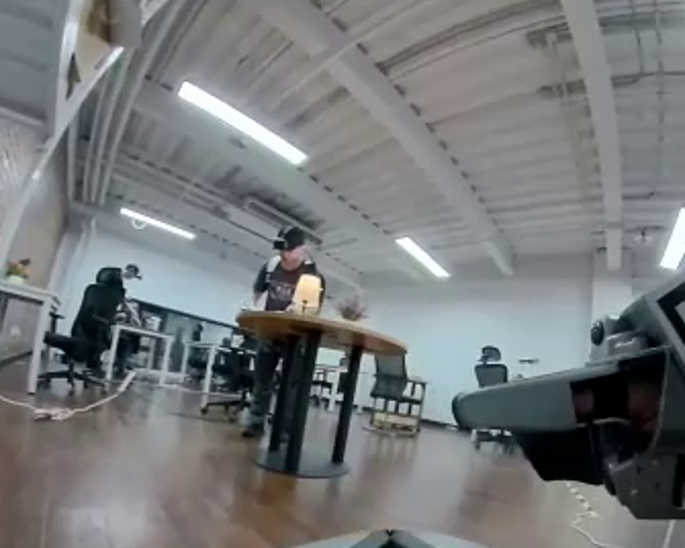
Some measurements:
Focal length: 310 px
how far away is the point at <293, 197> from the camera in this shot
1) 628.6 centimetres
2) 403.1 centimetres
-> 2) 403.1 centimetres
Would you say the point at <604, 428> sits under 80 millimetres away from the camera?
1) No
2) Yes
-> 1) No
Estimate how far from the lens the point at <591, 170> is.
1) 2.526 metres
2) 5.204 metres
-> 1) 2.526 metres
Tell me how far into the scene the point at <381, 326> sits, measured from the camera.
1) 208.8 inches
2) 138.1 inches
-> 1) 208.8 inches
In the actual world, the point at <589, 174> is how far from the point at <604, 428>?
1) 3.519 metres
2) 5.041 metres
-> 1) 3.519 metres
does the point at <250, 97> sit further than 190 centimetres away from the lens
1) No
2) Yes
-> 2) Yes
